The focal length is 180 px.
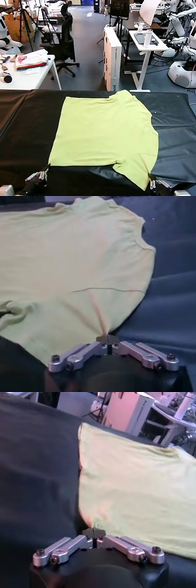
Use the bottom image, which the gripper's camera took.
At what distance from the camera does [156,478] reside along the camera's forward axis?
472 mm

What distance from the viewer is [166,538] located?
1.018 ft

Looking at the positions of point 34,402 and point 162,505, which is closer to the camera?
point 162,505

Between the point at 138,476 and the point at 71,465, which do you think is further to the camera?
the point at 138,476

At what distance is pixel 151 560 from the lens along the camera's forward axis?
0.159 m

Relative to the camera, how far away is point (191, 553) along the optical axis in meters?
0.303

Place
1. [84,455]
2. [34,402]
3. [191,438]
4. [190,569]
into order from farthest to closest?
[191,438]
[34,402]
[84,455]
[190,569]

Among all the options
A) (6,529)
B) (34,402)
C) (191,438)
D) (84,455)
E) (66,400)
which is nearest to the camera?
(6,529)

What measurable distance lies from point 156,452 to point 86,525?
44.9 cm

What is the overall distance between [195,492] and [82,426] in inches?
15.57

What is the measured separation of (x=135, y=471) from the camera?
46.1 cm

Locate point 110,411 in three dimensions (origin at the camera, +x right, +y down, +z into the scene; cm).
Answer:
(12.1, -76.9, 173.6)

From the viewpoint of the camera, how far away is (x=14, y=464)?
0.316 m

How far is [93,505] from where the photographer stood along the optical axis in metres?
0.311

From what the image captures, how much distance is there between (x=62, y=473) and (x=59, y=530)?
0.139m

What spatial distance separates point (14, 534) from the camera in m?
0.214

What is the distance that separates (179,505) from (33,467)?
32.8cm

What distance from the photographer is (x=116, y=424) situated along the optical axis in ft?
5.008

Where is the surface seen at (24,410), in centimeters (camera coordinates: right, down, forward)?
(-22.8, -24.4, 52.4)

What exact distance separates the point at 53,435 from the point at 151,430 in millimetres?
3742

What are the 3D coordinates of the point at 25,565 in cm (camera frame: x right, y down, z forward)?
(-8.3, 8.6, 19.3)

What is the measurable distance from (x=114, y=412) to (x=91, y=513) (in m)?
1.543

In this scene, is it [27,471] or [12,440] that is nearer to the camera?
[27,471]
